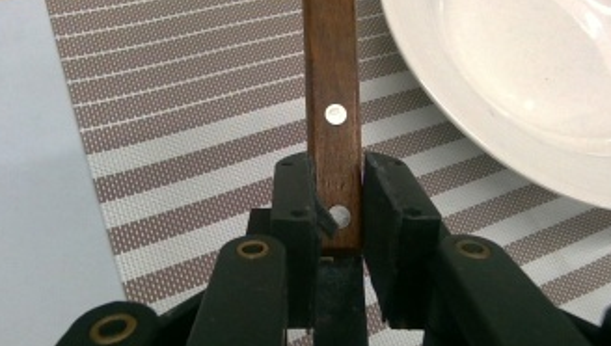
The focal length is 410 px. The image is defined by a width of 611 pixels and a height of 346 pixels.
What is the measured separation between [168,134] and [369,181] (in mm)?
118

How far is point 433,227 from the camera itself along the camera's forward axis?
0.247 feet

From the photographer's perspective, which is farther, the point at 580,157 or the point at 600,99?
the point at 600,99

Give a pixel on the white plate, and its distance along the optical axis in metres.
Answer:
[554,71], 0.232 metres

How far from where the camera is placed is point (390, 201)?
0.262ft

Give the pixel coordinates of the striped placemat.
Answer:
(209, 134)

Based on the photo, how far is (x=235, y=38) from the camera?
0.680 feet

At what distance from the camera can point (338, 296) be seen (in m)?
0.089

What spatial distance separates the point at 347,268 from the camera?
92mm

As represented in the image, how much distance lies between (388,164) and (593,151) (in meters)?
0.162

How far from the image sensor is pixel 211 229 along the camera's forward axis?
0.170 m

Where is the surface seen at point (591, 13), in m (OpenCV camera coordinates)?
(0.173, -0.096, 0.249)

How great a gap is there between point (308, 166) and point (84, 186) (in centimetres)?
11.7

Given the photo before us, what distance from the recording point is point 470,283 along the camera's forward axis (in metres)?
0.064

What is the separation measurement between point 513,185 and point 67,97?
217mm

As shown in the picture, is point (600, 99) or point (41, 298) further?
point (600, 99)

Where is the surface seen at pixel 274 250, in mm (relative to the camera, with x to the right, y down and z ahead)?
(-6, 14, 72)

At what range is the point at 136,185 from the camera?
0.171 metres

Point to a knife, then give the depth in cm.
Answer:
(330, 99), 10.0 cm
